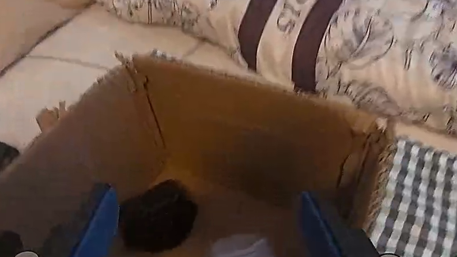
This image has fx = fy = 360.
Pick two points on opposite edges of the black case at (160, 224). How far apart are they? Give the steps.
Actual size ≈ 5.9 cm
Opposite edges: (144, 191), (172, 249)
Size in pixels = √((172 − 144)² + (249 − 191)²) = 64 px
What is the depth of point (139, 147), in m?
0.335
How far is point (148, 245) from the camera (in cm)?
30.0
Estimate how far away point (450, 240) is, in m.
0.261
